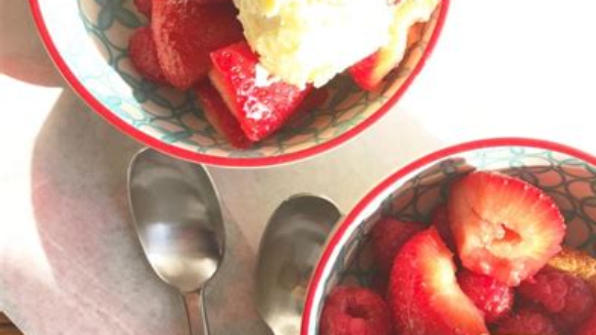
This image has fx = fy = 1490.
| longest extent of the spoon bowl at <290, 259> | 5 centimeters |
| distance camera to the spoon bowl at <290, 259> | 49 centimeters |
